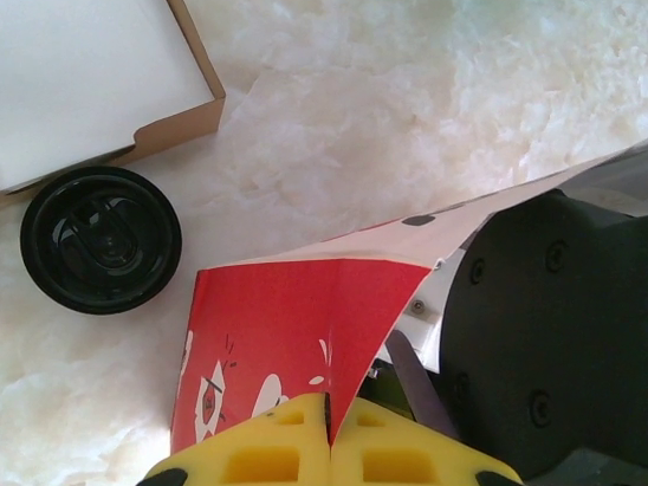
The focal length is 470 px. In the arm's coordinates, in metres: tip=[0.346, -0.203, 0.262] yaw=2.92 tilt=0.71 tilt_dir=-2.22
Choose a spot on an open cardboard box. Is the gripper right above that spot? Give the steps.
Open cardboard box: pixel (65, 71)
Where the gripper would land: (212, 359)
Gap right in the image ≈ -0.103 m
Gap up in the image ≈ 0.179 m
Image right, in the arm's axes = (cos(yaw), sin(yaw)) = (cos(2.92), sin(2.92)) = (-0.976, 0.220)
Image up, in the arm's axes = (-sin(yaw), cos(yaw)) = (-0.220, -0.976)
Move = gap right × image right + gap up × image up = -0.103 × (-0.976, 0.220) + 0.179 × (-0.220, -0.976) = (0.061, -0.197) m
New position = tip + move = (0.346, -0.203) + (0.061, -0.197) = (0.407, -0.400) m
Length of the move = √(0.061² + (-0.197)²) = 0.206 m
Lined up (within 0.02 m)? 0.206 ≥ 0.02, so no
